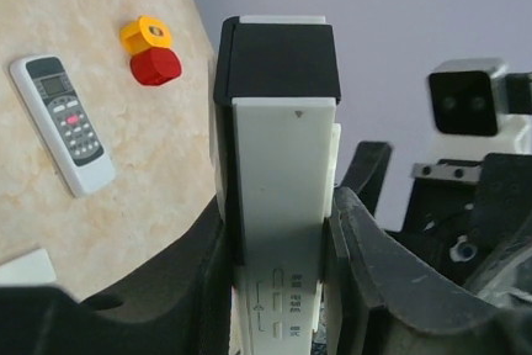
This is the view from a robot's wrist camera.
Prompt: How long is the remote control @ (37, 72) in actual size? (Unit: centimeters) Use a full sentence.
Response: Measured end to end, the remote control @ (37, 72) is approximately 13.1 centimetres.

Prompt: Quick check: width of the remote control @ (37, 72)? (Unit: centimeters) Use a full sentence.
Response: A grasp on the remote control @ (37, 72) requires a jaw opening of about 4.7 centimetres.

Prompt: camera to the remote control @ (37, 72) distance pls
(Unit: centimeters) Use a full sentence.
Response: The distance from the camera to the remote control @ (37, 72) comes out to 47.1 centimetres.

